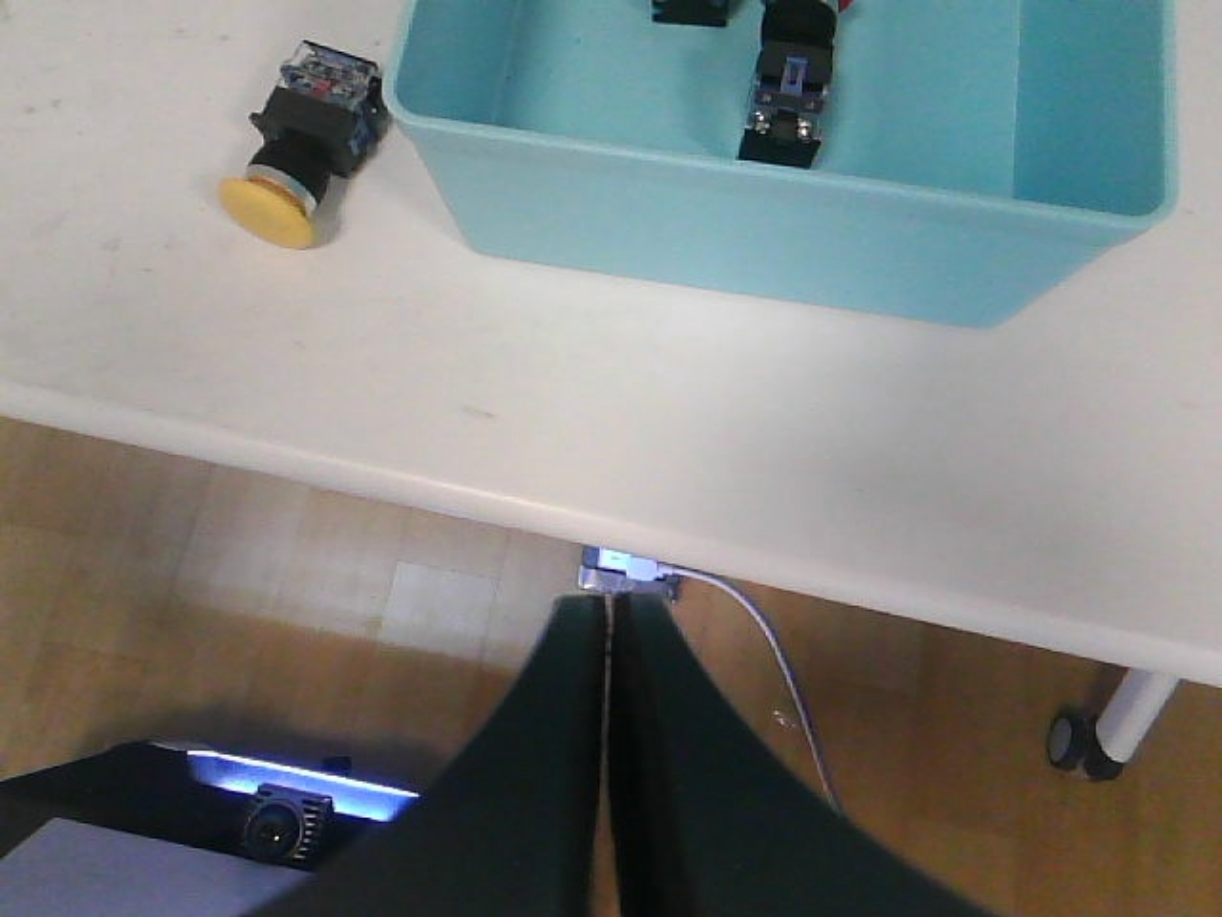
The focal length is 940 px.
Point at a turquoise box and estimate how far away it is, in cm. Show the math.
Pixel: (764, 201)
Edges: (426, 163), (1175, 163)
Apparent size = 1175 - 426 = 749 px
Real size ≈ 22.9 cm
Distance = focal length · real size / apparent size = 940 · 22.9 / 749 = 28.7 cm
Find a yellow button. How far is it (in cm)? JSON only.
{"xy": [296, 155], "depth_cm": 36.9}
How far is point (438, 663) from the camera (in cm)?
113.3
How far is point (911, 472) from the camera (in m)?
0.361
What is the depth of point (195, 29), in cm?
41.9
